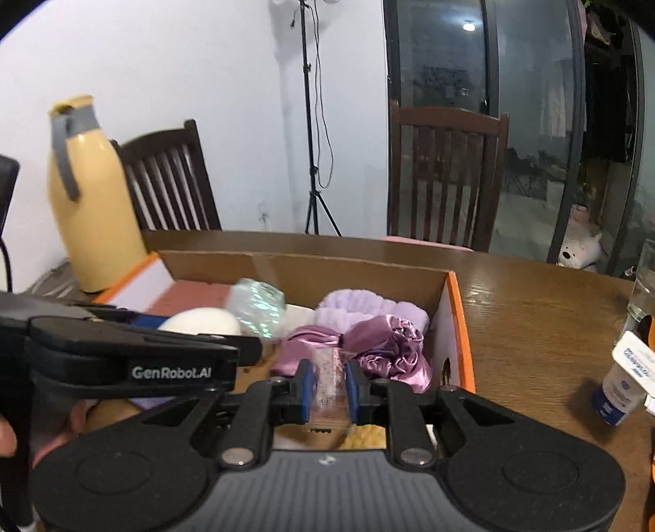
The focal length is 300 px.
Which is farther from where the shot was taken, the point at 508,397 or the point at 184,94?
the point at 184,94

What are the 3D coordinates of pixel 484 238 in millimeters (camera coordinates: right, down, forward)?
(538, -199, 941)

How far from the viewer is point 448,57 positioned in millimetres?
1198

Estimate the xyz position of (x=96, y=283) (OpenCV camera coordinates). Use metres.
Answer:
(-0.366, -0.019, 0.378)

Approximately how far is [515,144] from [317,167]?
118.8cm

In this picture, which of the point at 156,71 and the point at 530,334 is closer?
the point at 530,334

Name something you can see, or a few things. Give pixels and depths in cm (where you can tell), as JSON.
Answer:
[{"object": "glass door", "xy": [469, 27]}, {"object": "clear packet", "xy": [329, 385]}, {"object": "purple satin cloth", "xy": [385, 348], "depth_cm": 19.9}]

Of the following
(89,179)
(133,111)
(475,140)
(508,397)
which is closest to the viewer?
(508,397)

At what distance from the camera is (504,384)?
229 mm

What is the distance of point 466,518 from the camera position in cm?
3.7

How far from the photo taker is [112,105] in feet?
1.810

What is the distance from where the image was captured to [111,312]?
0.169 m

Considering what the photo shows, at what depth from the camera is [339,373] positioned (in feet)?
0.438

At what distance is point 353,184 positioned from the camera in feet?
5.570

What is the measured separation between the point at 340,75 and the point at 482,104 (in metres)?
0.810

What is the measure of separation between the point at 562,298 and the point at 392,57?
1.603m

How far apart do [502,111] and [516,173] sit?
39.3cm

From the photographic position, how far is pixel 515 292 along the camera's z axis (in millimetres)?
338
